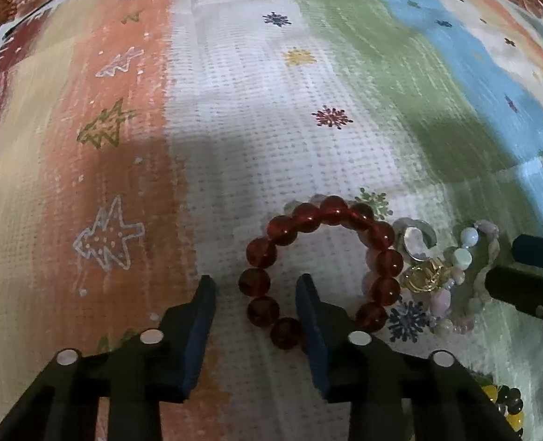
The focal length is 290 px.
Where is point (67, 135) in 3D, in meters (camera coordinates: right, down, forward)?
(-0.132, -0.055, 0.146)

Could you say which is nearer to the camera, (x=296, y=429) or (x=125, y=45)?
(x=296, y=429)

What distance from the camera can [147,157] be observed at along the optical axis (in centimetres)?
14.1

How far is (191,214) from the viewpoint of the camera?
0.130 metres

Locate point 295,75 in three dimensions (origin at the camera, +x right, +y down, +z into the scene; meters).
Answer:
(0.017, -0.094, 0.170)

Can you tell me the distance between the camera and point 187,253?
12.3 centimetres

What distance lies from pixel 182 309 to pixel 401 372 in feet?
0.241

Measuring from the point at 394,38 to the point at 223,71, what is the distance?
0.157 metres

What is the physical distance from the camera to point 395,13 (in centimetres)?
22.0

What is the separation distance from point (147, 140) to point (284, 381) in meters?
0.140

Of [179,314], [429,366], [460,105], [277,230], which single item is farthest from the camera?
[460,105]

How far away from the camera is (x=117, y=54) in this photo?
0.177 meters

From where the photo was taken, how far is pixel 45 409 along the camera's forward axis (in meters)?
0.042

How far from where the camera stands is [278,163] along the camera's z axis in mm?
143

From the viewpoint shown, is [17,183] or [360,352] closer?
[360,352]

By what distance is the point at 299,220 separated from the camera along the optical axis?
127mm

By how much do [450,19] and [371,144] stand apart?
10.77 inches
